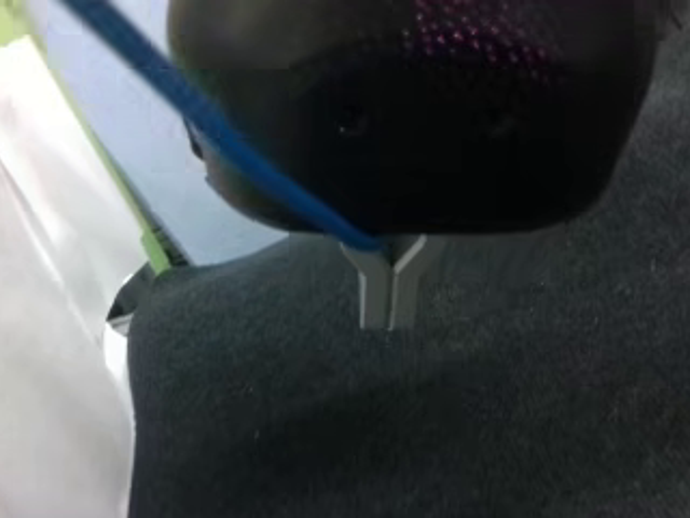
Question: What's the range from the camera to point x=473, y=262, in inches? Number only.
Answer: 24.7

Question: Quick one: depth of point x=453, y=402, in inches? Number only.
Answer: 21.5

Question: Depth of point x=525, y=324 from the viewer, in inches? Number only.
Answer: 22.8

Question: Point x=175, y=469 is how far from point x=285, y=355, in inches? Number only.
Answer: 5.5

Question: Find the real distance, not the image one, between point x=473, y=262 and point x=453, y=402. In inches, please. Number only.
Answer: 5.7

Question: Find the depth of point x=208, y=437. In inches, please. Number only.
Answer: 23.2

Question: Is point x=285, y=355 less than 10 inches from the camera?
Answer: no

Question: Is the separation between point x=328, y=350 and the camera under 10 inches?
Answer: no

